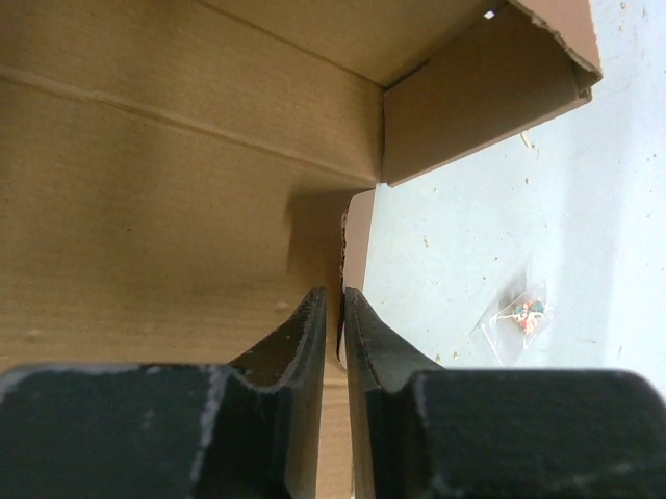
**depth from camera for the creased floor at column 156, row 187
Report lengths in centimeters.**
Approximately 14.6 cm

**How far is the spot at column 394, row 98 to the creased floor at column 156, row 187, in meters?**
Approximately 0.114 m

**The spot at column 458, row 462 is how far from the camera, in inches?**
Approximately 1.2 in

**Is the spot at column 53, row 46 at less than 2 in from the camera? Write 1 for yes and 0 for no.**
0

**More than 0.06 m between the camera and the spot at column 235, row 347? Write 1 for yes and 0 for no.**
1

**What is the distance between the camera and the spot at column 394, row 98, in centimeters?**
Approximately 19.1 cm

